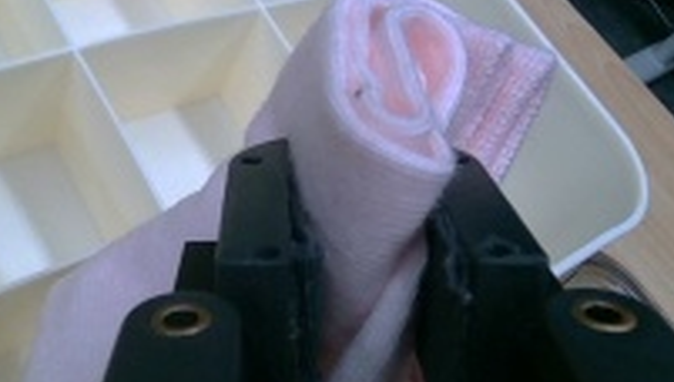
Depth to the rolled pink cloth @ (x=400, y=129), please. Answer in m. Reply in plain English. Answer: Around 0.085 m.
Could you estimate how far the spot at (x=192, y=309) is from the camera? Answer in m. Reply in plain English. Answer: About 0.070 m.
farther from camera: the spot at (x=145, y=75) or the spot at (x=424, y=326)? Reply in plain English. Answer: The spot at (x=145, y=75) is the more distant one.
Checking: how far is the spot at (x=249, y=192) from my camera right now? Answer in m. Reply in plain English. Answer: It's 0.087 m away.
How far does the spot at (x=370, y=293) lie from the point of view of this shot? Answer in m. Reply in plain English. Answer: Its depth is about 0.090 m.
